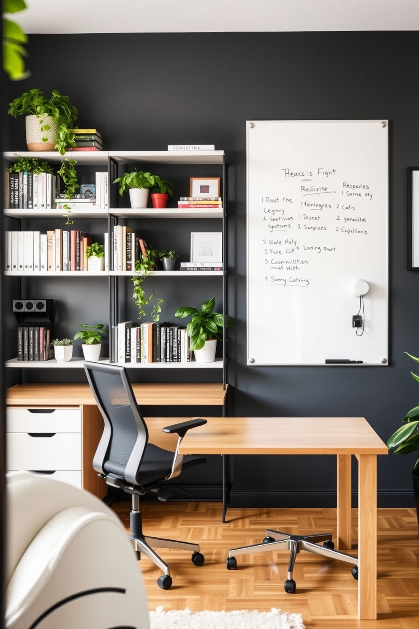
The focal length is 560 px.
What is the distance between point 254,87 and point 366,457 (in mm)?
2550

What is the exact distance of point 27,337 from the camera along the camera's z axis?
3.64m

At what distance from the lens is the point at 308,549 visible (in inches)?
110

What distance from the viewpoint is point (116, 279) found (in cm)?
380

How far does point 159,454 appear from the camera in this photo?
3.02 meters

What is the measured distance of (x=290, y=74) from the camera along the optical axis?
12.3ft

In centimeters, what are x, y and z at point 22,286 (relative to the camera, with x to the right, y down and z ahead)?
(-129, -19, 388)

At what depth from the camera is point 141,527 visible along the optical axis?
9.46 ft

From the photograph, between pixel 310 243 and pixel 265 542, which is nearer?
pixel 265 542

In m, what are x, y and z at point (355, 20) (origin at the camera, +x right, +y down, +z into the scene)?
(0.92, -1.86, 3.56)

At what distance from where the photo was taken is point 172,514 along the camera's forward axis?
3.62 m

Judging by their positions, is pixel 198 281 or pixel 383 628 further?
pixel 198 281

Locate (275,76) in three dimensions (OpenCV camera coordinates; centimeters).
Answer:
(44, -159, 375)

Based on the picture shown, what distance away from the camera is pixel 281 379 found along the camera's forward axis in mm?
3803

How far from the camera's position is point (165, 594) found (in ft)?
8.55

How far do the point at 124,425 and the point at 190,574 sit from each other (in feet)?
2.66

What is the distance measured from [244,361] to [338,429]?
117 cm

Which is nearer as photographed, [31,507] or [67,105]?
[31,507]

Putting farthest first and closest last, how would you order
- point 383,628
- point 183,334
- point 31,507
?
point 183,334
point 383,628
point 31,507

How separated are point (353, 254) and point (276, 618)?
2273mm

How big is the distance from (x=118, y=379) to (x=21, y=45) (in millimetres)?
2160

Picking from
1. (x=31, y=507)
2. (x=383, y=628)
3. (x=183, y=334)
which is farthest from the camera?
(x=183, y=334)

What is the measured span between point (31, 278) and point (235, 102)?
1832mm
